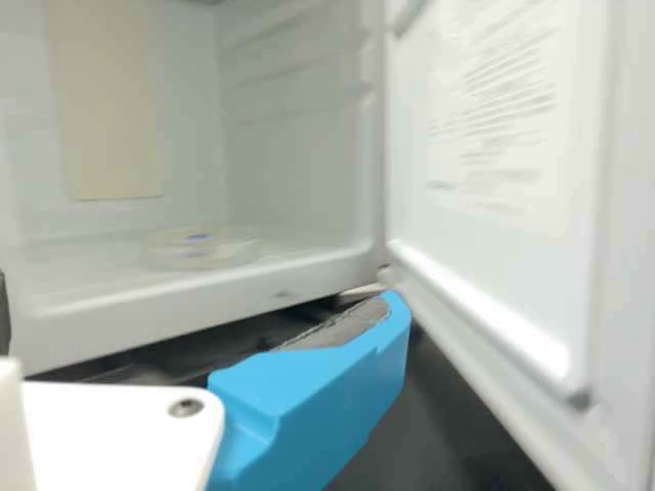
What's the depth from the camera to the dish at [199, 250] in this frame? Its depth is about 0.340 m.
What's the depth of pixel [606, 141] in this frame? Its depth is about 0.127 m.
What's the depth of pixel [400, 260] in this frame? Its depth is about 0.337 m.
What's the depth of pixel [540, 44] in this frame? Its depth is about 0.159 m.
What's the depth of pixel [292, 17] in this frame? Its depth is about 0.445 m.
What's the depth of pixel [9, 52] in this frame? Its depth is about 0.437 m.
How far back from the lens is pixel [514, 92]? 0.177 m.
